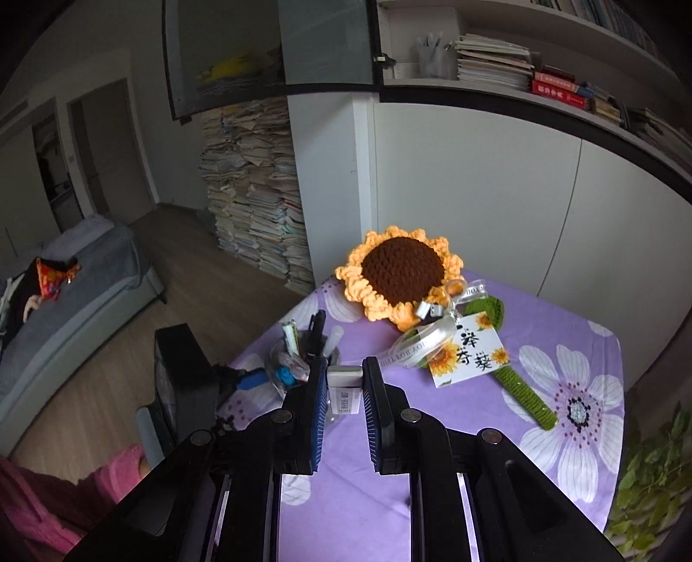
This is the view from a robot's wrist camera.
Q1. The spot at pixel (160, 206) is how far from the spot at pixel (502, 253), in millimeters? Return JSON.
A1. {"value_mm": 3819}

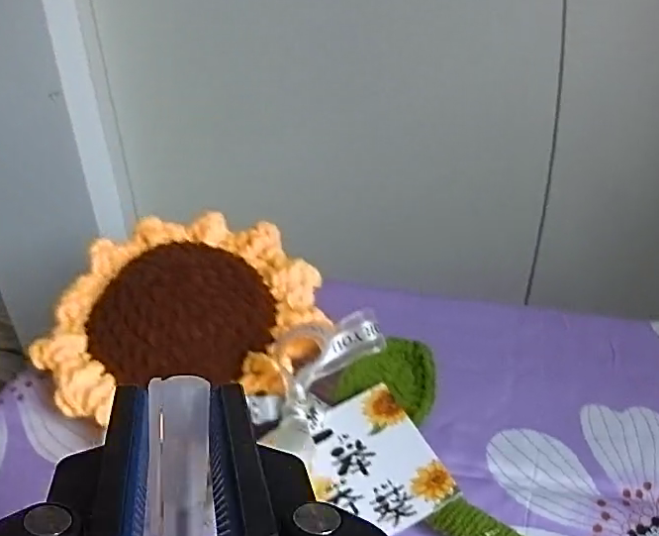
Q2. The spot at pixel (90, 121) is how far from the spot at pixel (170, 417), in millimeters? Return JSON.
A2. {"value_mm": 662}

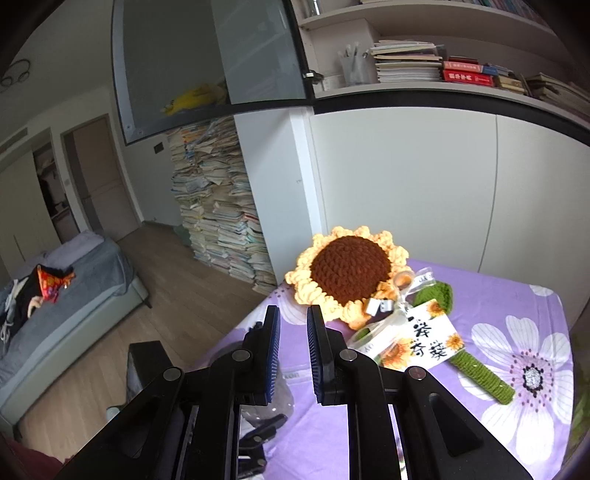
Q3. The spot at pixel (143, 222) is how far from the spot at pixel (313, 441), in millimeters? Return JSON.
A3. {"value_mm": 3985}

